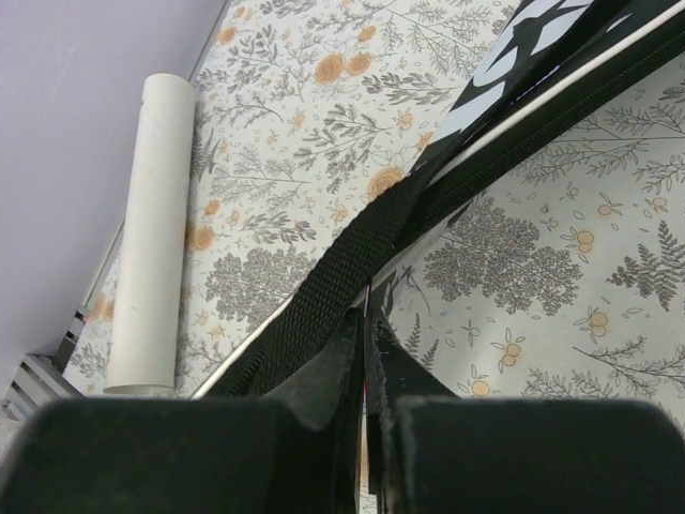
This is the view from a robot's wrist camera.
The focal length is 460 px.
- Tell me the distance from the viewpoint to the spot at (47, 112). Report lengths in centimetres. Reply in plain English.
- The distance from the camera to the spot at (47, 112) is 63.1 centimetres.
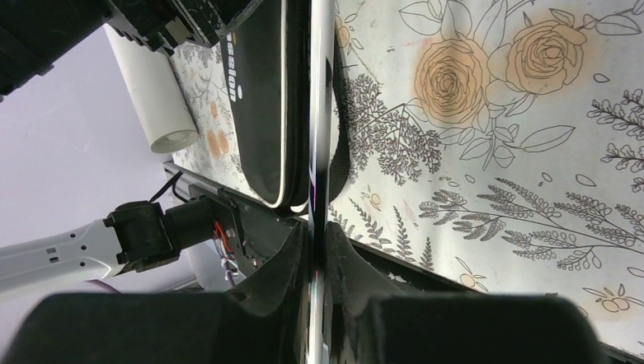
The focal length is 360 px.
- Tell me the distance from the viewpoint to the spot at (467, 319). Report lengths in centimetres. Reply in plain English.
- The distance from the camera to the spot at (467, 319) is 3.1 centimetres.
